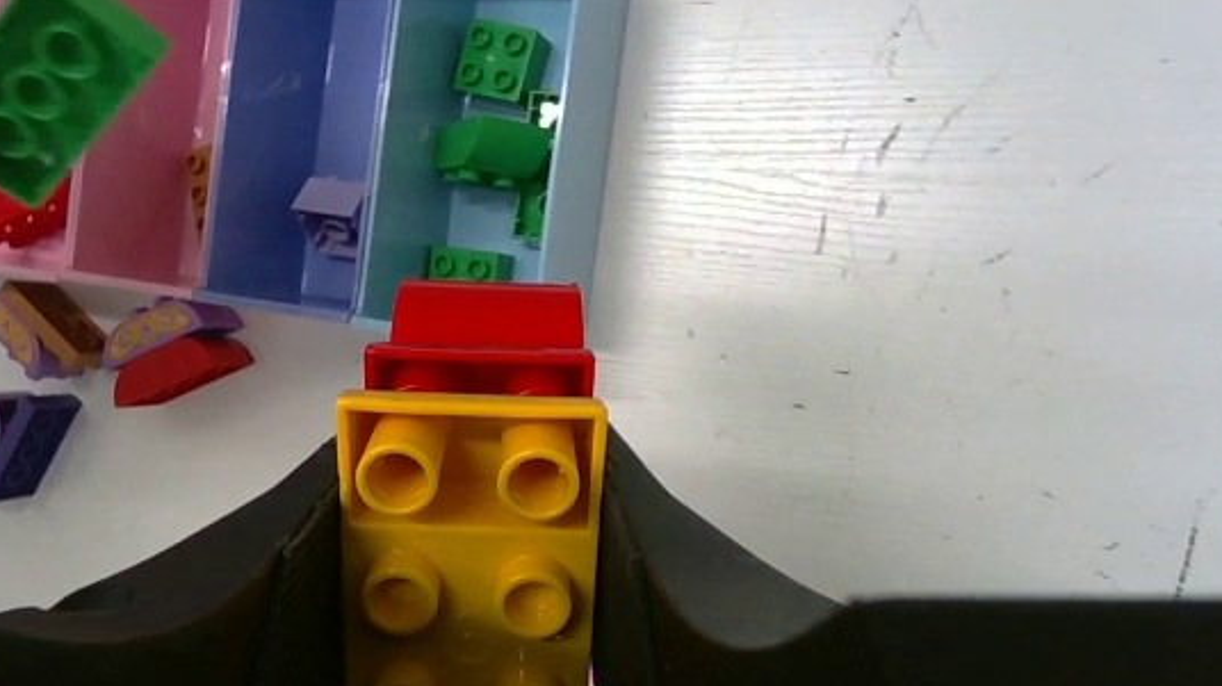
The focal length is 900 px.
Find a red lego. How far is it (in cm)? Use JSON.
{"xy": [188, 363], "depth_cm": 42.4}
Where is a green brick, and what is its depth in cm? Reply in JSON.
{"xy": [60, 60], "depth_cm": 20.6}
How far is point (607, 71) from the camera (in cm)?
36.9
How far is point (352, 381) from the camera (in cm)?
42.9
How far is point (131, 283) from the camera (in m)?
0.383
